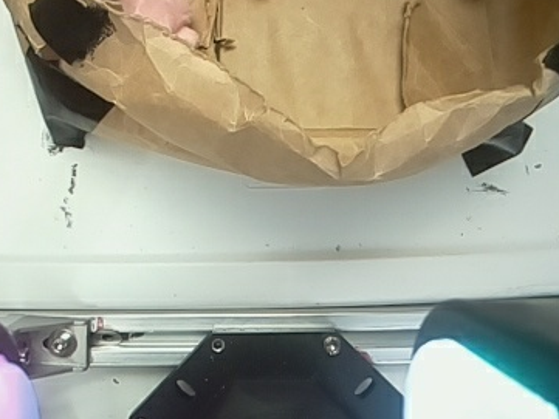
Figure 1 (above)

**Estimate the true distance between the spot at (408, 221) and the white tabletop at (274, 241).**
The real-world distance between the spot at (408, 221) and the white tabletop at (274, 241) is approximately 2.9 inches.

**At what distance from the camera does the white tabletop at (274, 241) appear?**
The distance from the camera to the white tabletop at (274, 241) comes out to 10.9 inches.

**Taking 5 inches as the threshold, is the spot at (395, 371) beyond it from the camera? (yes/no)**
Yes

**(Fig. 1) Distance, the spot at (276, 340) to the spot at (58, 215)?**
distance from the spot at (276, 340) to the spot at (58, 215) is roughly 5.2 inches

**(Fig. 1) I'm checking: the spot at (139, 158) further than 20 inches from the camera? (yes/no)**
No

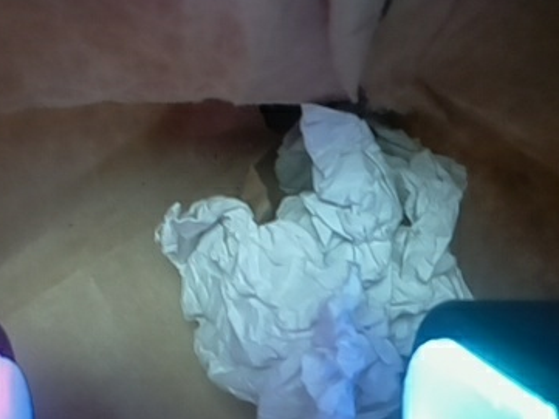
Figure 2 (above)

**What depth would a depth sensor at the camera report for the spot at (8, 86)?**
The camera sees the spot at (8, 86) at a depth of 3.0 inches.

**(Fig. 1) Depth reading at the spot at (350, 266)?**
From where the picture was taken, the spot at (350, 266) is about 11.2 inches away.

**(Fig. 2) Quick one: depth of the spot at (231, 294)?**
The spot at (231, 294) is at a depth of 3.4 inches.

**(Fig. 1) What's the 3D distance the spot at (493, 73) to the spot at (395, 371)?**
The segment joining the spot at (493, 73) and the spot at (395, 371) has a length of 6.7 inches.

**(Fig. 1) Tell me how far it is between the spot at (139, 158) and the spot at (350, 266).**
A straight line from the spot at (139, 158) to the spot at (350, 266) would be 5.0 inches long.

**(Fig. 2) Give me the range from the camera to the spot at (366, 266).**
Looking through the camera, the spot at (366, 266) is about 3.3 inches away.

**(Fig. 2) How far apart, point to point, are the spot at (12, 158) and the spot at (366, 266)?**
Between the spot at (12, 158) and the spot at (366, 266), the distance is 3.1 inches.

